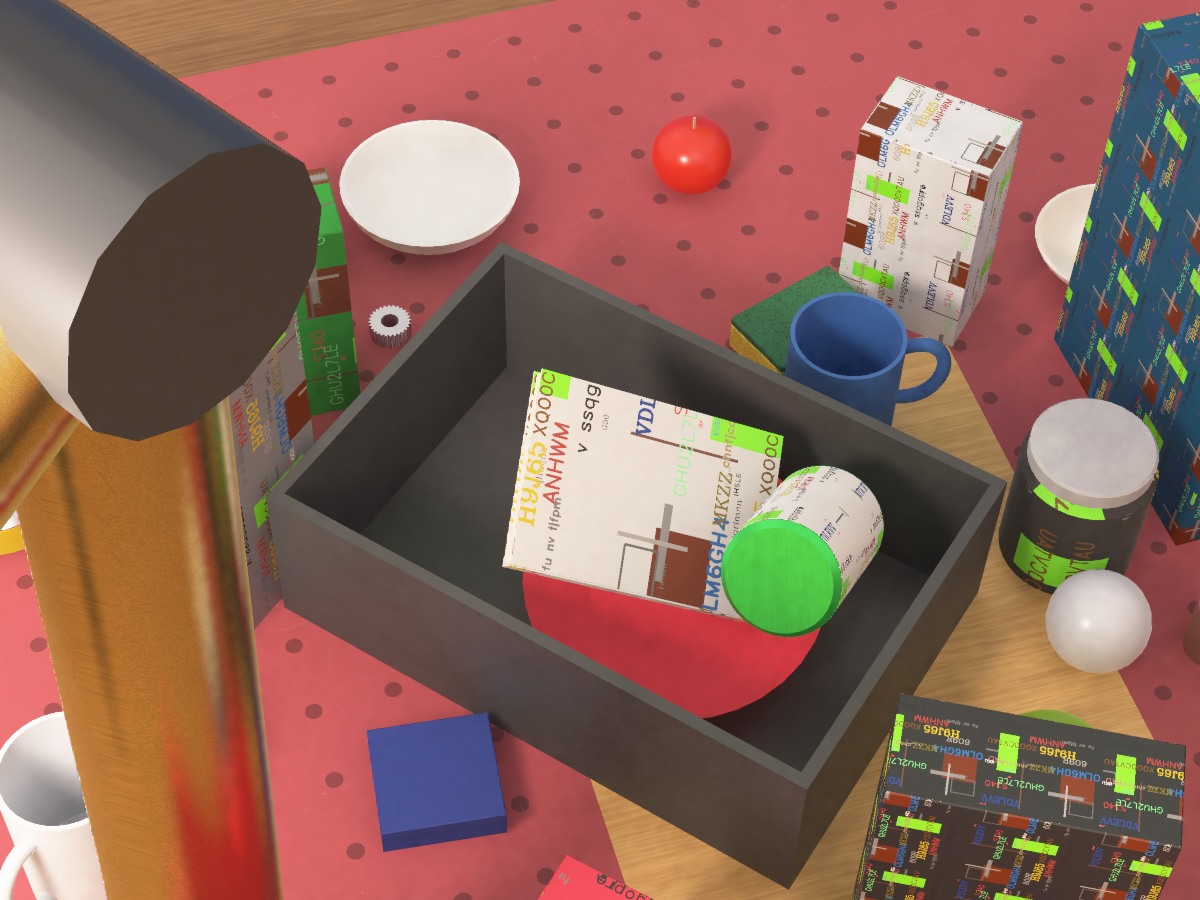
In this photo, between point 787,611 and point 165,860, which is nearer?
point 165,860

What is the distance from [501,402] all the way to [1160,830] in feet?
2.014

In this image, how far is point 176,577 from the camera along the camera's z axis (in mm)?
759

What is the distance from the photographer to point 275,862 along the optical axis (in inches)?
37.93

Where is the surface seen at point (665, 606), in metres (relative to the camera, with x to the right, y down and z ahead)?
(0.042, 0.100, 1.385)

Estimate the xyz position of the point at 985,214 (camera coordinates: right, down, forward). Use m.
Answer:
(0.265, -0.162, 1.493)

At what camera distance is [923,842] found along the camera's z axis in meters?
1.131

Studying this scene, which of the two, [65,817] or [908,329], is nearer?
[65,817]

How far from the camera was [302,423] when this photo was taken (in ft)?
4.433

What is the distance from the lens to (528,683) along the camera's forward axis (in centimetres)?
131.4

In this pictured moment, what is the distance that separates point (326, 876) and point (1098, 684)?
50.7 cm

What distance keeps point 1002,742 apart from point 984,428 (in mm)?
454

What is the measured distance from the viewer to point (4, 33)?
647mm

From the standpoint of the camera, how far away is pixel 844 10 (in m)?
1.818

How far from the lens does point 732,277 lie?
1625 mm

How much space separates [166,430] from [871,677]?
0.672 meters
